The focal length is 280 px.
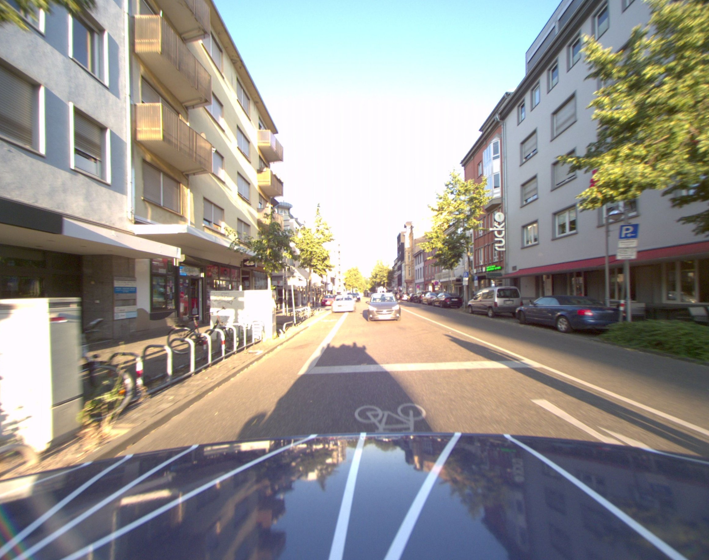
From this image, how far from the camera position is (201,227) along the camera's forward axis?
14.3m

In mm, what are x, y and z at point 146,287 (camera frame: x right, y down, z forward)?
(-7639, 320, 10612)

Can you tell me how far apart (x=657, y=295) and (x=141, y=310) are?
19.9 metres

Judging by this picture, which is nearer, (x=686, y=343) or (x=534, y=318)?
(x=686, y=343)

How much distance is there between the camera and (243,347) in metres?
7.55

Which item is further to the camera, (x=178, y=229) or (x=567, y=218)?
(x=567, y=218)

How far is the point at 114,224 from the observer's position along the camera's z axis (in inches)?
369

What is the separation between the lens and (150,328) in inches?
423

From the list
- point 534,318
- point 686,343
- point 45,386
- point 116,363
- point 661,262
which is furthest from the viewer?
point 534,318

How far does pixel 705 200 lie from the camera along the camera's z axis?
6.91 meters

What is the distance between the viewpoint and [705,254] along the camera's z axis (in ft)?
26.8

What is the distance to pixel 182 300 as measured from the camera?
12725 mm

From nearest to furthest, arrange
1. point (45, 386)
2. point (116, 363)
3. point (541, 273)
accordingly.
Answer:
point (45, 386) → point (116, 363) → point (541, 273)

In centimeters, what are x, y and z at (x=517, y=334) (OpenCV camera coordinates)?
(614, 207, 1021)

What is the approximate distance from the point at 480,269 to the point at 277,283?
22418 mm

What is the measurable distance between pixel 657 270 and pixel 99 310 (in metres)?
20.3

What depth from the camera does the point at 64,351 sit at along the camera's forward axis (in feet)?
9.94

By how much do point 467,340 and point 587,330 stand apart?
4.00 meters

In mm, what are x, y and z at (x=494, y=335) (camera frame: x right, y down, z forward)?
(5094, 2037, 9833)

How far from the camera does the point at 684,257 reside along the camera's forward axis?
28.6ft

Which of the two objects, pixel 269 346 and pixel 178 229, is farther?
pixel 178 229

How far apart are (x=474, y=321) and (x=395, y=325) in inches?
179

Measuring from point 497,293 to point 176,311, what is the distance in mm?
15924
